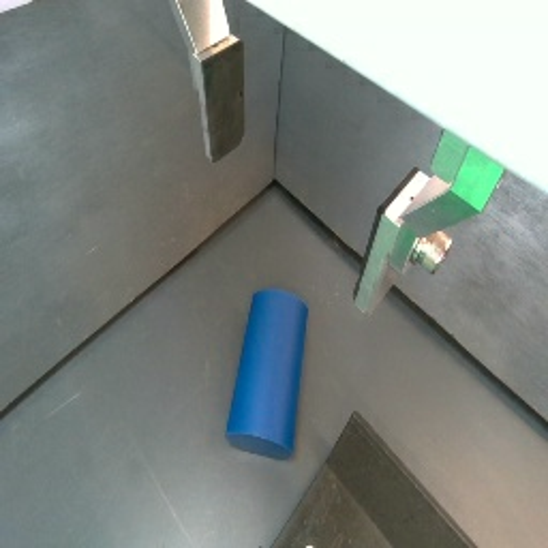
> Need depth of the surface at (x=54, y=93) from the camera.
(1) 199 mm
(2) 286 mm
2
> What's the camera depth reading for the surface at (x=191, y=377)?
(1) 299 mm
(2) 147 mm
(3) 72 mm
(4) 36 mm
1
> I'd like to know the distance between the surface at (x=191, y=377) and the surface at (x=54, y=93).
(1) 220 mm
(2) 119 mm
1
